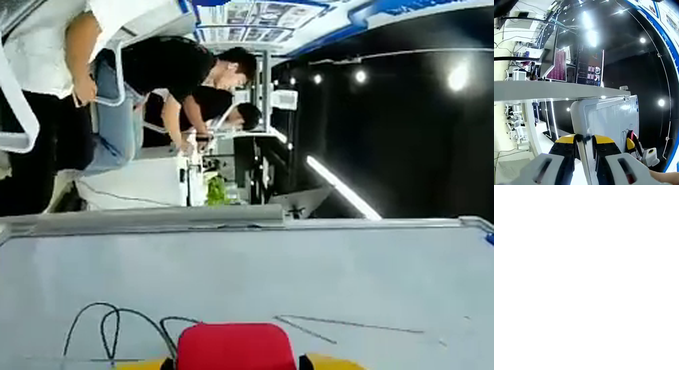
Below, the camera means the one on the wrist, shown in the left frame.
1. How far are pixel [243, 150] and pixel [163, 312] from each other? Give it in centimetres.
491.8 centimetres.
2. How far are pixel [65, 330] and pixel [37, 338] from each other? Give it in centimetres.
2.0 centimetres.
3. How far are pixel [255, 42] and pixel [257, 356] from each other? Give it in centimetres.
438.6 centimetres.
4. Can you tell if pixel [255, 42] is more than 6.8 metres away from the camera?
No.
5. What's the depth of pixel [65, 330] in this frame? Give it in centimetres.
12.4 centimetres.
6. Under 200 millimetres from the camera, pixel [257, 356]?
Yes.
